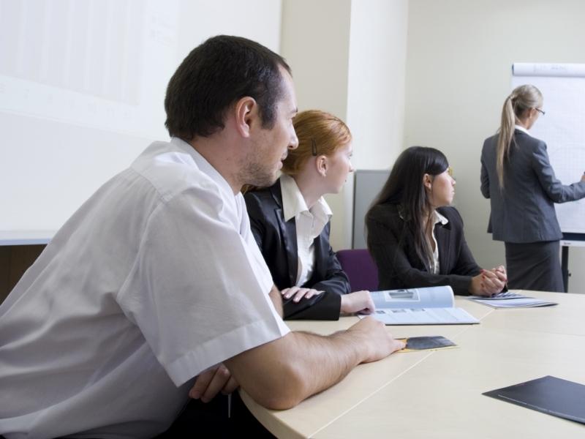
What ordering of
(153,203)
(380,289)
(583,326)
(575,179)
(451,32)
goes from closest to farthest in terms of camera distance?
(153,203), (583,326), (380,289), (575,179), (451,32)

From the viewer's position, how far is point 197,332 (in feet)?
2.56

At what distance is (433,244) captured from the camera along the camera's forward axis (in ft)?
7.36

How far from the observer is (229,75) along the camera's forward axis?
3.42 feet

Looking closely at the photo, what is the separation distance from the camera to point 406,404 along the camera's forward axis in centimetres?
82

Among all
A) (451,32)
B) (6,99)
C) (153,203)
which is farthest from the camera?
(451,32)

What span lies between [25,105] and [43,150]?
154 mm

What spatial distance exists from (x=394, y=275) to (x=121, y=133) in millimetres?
1206

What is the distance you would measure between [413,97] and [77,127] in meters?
3.32

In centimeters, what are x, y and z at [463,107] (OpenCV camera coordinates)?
(137, -90, 461)

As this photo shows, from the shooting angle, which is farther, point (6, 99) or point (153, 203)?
point (6, 99)

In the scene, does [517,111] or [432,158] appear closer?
[432,158]

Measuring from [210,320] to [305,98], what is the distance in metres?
2.85

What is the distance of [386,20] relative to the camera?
4.15 meters

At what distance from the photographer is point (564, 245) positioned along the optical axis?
3.79 m

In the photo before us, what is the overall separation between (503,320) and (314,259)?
0.64m

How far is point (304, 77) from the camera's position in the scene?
3.49m

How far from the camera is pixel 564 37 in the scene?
4359 mm

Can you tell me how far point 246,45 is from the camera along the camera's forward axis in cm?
107

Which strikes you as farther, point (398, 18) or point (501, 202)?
point (398, 18)

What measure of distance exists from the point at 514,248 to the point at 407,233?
1.47 meters

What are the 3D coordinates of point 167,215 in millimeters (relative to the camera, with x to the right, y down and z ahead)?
(-178, -6, 816)

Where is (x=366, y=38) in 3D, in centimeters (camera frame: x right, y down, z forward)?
(48, -118, 374)
